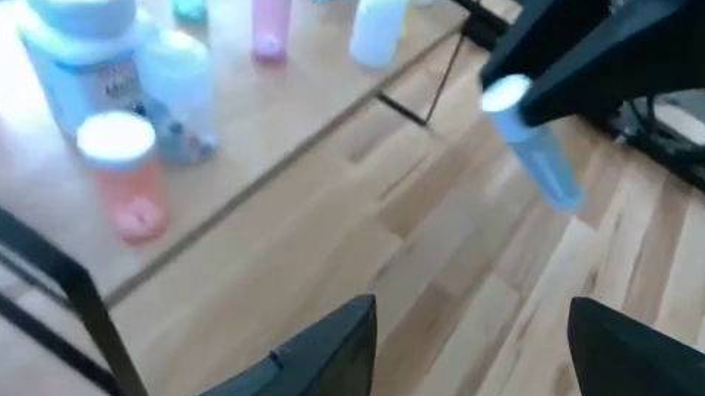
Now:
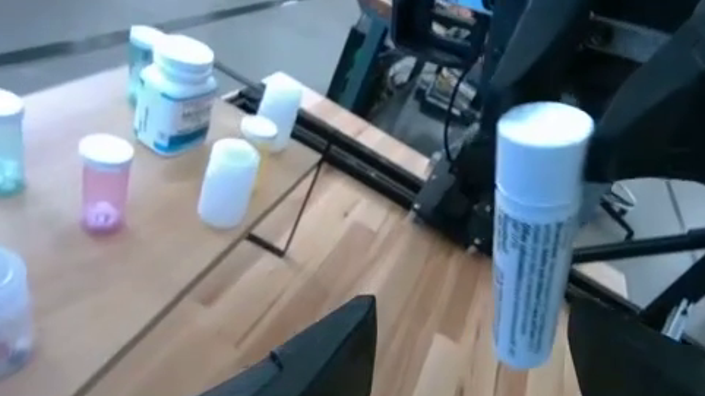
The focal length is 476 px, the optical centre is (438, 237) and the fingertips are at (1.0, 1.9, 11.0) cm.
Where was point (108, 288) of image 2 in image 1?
[273, 108]
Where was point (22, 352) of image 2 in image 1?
[209, 146]
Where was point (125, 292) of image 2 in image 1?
[286, 113]
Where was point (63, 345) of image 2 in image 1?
[238, 148]
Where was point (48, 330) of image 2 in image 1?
[228, 135]
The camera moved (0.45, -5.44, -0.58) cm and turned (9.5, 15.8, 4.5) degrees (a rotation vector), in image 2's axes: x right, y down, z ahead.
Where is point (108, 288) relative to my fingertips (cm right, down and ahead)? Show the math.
Same point in image 1: (273, 108)
Lens distortion: small
Without the rotation = (273, 108) rotated by (-9.5, -15.8, -4.5) degrees = (106, 198)
Disparity in y = 198 - 288 = -90 px
Pixels from centre = 198 - 237 = -39 px
Depth = (focal length * move down - pixels from centre * move ahead) / disparity = (476 * (-5.44) - (-39) * (-0.58)) / (-90) = (-2589.44 - 22.62) / (-90) = -2612.06 / (-90) = 29.0 cm
Right of the camera: about -20.4 cm
Down from the camera: about 3.1 cm
From the fingertips = (right, down, depth) - fingertips = (-20.4, 3.1, 29.0) - (1.0, 1.9, 11.0) = (-21.4, 1.2, 18.0) cm
Between the fingers? no
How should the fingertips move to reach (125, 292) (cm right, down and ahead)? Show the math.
Same point in image 1: (286, 113)
Lens distortion: small
Without the rotation = (286, 113) rotated by (-9.5, -15.8, -4.5) degrees = (122, 202)
Disparity in y = 202 - 292 = -90 px
Pixels from centre = 202 - 237 = -35 px
Depth = (focal length * move down - pixels from centre * move ahead) / disparity = (476 * (-5.44) - (-35) * (-0.58)) / (-90) = (-2589.44 - 20.3) / (-90) = -2609.74 / (-90) = 29.0 cm
Right of the camera: about -19.4 cm
Down from the camera: about 3.4 cm
From the fingertips = (right, down, depth) - fingertips = (-19.4, 3.4, 29.0) - (1.0, 1.9, 11.0) = (-20.4, 1.5, 18.0) cm
Between the fingers? no
